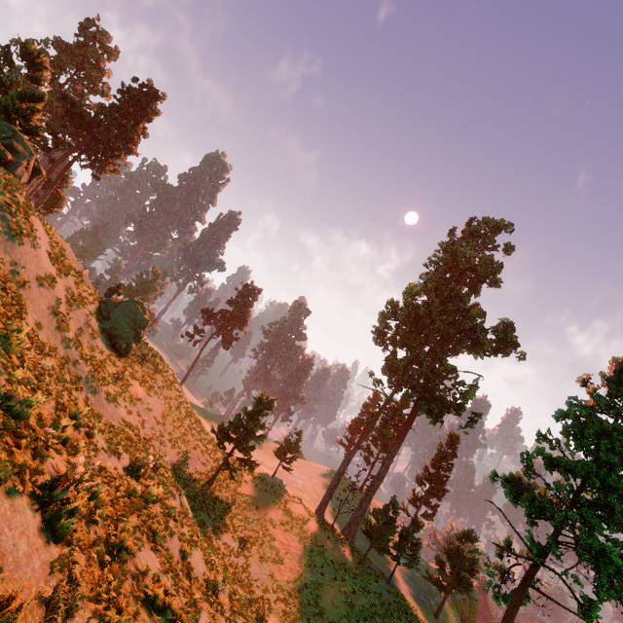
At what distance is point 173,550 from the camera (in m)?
9.57

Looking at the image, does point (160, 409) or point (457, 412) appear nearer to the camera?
point (160, 409)

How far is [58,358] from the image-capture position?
1431 centimetres

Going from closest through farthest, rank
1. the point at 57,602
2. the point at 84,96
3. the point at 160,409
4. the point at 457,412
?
the point at 57,602, the point at 160,409, the point at 457,412, the point at 84,96

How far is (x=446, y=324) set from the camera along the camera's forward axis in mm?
36406

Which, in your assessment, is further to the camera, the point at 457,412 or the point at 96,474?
the point at 457,412

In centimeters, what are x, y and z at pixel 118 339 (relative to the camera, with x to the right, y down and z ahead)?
(-1368, 196, 2205)

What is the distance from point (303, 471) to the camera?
5053 cm

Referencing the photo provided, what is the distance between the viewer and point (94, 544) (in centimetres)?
601

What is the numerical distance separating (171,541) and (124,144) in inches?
1839

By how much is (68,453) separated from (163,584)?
13.0ft

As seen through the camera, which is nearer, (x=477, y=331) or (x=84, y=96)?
(x=477, y=331)

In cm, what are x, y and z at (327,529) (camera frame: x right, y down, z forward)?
(153, 2071, 2966)

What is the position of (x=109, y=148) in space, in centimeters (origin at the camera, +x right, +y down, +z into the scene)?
(-2539, -2050, 3916)

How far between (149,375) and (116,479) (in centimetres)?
1734

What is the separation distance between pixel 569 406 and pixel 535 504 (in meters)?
6.30

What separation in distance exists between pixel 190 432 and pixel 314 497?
786 inches

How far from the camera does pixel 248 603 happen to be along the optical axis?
17.0m

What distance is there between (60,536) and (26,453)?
1.54 m

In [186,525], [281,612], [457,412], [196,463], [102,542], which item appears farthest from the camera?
[457,412]

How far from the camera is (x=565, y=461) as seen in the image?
16.5 meters

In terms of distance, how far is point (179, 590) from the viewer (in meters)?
7.79

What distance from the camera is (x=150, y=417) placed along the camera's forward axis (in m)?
22.2
